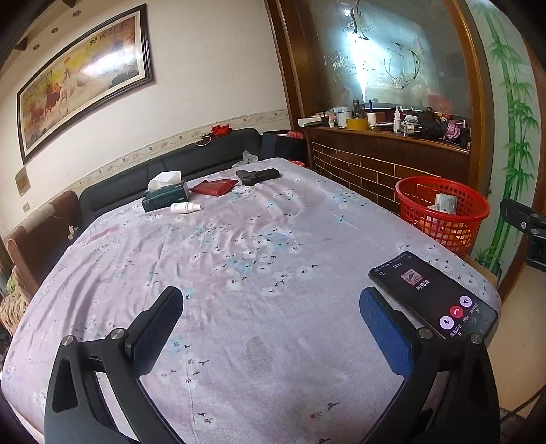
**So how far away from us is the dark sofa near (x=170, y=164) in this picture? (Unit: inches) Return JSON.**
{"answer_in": 58.5}

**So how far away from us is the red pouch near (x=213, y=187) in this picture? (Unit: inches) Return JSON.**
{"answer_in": 23.7}

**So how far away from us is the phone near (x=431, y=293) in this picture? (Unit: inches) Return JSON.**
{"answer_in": 6.5}

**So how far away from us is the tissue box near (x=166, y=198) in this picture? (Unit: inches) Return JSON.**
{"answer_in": 22.0}

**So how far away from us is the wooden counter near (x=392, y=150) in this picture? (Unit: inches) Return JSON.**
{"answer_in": 26.3}

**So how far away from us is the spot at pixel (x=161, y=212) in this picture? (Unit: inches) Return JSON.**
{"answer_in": 21.2}

